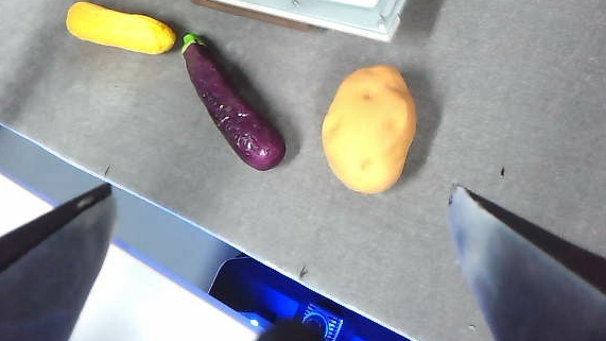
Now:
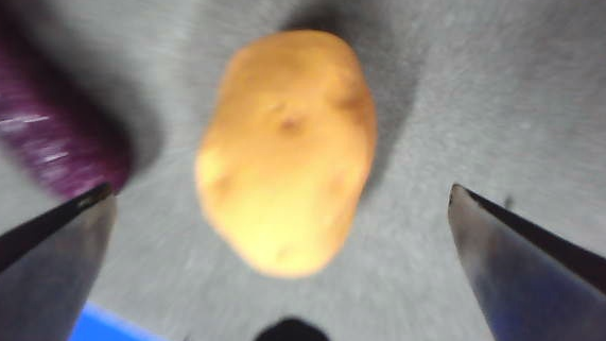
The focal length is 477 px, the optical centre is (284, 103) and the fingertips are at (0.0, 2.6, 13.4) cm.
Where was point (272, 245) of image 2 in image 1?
[358, 159]
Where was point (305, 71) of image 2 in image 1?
[375, 75]
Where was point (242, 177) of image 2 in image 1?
[344, 122]
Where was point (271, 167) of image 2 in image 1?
[358, 115]
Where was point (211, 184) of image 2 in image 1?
[329, 131]
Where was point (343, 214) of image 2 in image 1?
[396, 146]
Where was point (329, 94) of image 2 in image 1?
[387, 83]
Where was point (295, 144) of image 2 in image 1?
[369, 104]
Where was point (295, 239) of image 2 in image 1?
[370, 155]
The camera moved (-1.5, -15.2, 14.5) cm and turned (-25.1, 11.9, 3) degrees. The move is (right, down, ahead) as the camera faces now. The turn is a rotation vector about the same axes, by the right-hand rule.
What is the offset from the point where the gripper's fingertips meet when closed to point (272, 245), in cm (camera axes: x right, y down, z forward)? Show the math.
Same point in image 1: (358, 159)
Lens distortion: small
With the camera's turn undone = (358, 159) rotated by (25.1, -11.9, -3) degrees = (255, -57)
Shift in y = -57 - 245 = -302 px
Pixels from centre = -57 - 103 = -160 px
Depth = (focal length × move down - pixels from centre × move ahead) / shift = (477 × (-15.2) - (-160) × 14.5) / (-302) = (-7250.4 - (-2320)) / (-302) = -4930.4 / (-302) = 16.3 cm
Right of the camera = (x - centre x) × depth / focal length = (272 - 284) × 16.3 / 477 = -0.4 cm
Down from the camera = (y - centre y) × depth / focal length = (245 - 103) × 16.3 / 477 = 4.9 cm
From the fingertips = (right, down, depth) - fingertips = (-0.4, 4.9, 16.3) - (0.0, 2.6, 13.4) = (-0.4, 2.3, 2.9) cm
If I closed now, would that point be between the fingertips? no
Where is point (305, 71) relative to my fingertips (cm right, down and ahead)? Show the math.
Same point in image 1: (375, 75)
Lens distortion: small
With the camera's turn undone = (375, 75) rotated by (25.1, -11.9, -3) degrees = (271, -156)
Shift in y = -156 - 71 = -227 px
Pixels from centre = -156 - 103 = -259 px
Depth = (focal length × move down - pixels from centre × move ahead) / shift = (477 × (-15.2) - (-259) × 14.5) / (-227) = (-7250.4 - (-3755.5)) / (-227) = -3494.9 / (-227) = 15.4 cm
Right of the camera = (x - centre x) × depth / focal length = (305 - 284) × 15.4 / 477 = 0.7 cm
Down from the camera = (y - centre y) × depth / focal length = (71 - 103) × 15.4 / 477 = -1.0 cm
From the fingertips = (right, down, depth) - fingertips = (0.7, -1.0, 15.4) - (0.0, 2.6, 13.4) = (0.7, -3.6, 2.0) cm
If I closed now, would that point be between the fingertips? no
